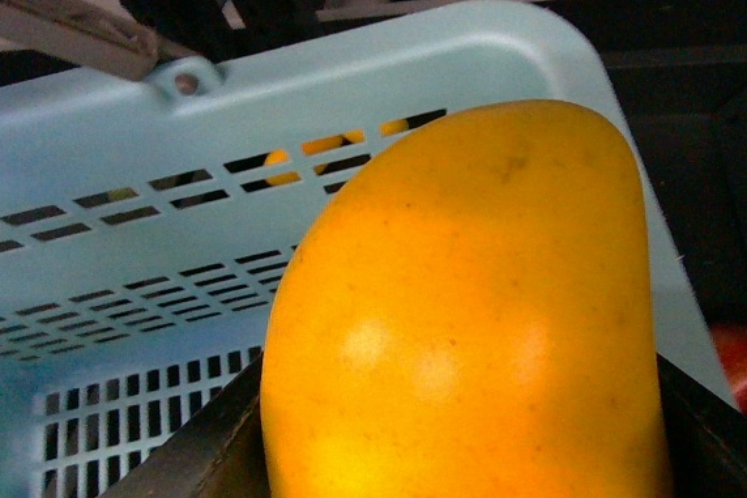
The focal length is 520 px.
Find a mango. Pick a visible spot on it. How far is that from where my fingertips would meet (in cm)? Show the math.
Where the fingertips would meet: at (459, 356), depth: about 10.0 cm
Mango: at (459, 313), depth: about 6.4 cm
Forward = object depth - fingertip depth = 6.4 - 10.0 = -3.6 cm
Right of the fingertips: about -0.3 cm
Down from the fingertips: about -1.3 cm
Straight-line distance = sqrt(forward^2 + right^2 + down^2) = sqrt((-3.6)^2 + (-0.3)^2 + (-1.3)^2) = 3.8 cm
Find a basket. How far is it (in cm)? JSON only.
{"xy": [393, 63], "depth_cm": 16.2}
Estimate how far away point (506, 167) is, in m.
0.070
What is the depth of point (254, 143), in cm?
17.9
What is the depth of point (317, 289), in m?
0.070
